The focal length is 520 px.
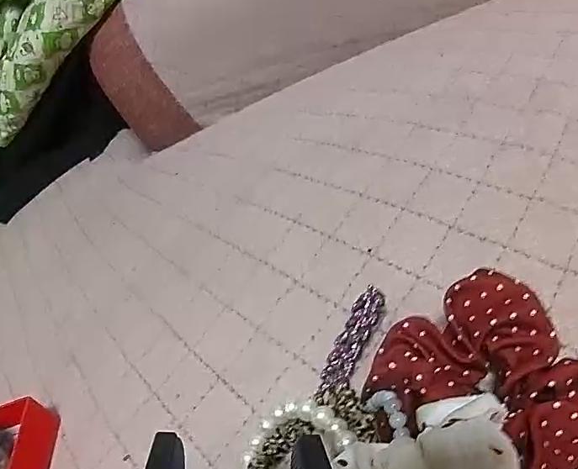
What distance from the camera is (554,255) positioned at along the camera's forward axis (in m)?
0.210

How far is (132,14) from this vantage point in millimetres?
518

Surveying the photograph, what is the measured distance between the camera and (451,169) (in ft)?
0.938

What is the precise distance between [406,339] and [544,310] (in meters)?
0.055

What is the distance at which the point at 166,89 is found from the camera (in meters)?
0.543

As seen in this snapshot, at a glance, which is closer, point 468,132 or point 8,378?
point 468,132

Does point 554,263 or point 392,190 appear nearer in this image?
point 554,263

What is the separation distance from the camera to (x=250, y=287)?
304 mm

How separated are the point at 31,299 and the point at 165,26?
1.032 feet

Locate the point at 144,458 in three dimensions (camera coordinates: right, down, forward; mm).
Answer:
(-76, 117, 247)

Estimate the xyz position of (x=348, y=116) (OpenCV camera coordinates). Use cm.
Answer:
(4.6, -9.0, 38.6)

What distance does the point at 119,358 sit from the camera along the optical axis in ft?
1.052

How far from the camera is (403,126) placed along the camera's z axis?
340 millimetres

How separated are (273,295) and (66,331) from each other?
0.657ft

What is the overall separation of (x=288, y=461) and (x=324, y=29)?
416mm

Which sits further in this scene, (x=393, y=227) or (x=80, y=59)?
(x=80, y=59)

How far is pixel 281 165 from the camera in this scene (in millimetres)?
385

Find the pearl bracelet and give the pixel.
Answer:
(281,421)
